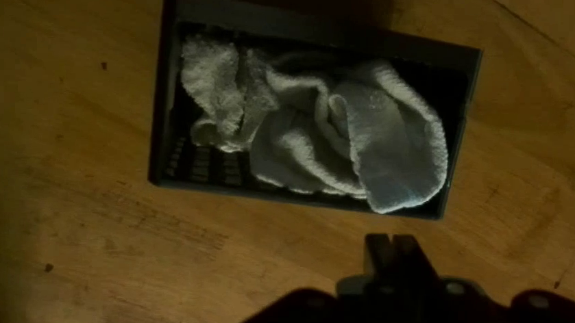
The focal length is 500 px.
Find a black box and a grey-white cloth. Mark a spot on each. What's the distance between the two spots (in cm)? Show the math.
Black box: pixel (435, 64), depth ≈ 21.5 cm
Grey-white cloth: pixel (335, 128), depth ≈ 23.0 cm
Difference in the image plane ≈ 4.9 cm
Depth difference = 23.0 - 21.5 = 1.5 cm
Straight-line distance = √(difference in the image plane² + depth difference²) = √(4.9² + 1.5²) = 5.1 cm
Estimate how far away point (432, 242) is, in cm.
39.0
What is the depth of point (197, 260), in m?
0.363
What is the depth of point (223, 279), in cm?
37.0
